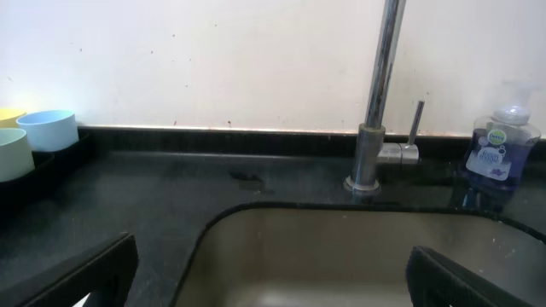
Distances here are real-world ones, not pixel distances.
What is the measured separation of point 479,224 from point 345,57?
1.025 ft

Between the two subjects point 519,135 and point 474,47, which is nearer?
point 519,135

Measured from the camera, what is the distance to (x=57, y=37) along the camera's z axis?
1.477 feet

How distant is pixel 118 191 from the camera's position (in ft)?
1.367

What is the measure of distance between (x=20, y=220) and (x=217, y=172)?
0.262m

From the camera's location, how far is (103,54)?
0.459m

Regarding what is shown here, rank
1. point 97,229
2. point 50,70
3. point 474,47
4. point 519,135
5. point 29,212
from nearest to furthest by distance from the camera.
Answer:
point 97,229 < point 29,212 < point 519,135 < point 474,47 < point 50,70

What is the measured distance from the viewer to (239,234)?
15.19 inches

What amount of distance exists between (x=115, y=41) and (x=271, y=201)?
360mm

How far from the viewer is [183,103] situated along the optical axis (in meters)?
0.491

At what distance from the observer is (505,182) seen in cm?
42.5

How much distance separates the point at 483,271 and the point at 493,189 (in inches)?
4.88

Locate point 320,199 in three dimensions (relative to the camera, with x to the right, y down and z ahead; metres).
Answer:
(0.070, 0.061, 0.400)

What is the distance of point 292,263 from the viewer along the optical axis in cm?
42.8

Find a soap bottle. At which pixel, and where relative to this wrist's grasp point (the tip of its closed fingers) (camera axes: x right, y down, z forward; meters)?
(501,147), offset (0.339, -0.048, 0.312)

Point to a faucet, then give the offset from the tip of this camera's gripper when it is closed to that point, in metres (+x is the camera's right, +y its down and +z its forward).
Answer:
[379,101], offset (0.143, -0.107, 0.274)

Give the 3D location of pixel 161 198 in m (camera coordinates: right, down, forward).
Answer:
(-0.159, 0.061, 0.402)

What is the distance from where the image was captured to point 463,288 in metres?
0.070

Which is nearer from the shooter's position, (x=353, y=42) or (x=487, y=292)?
(x=487, y=292)
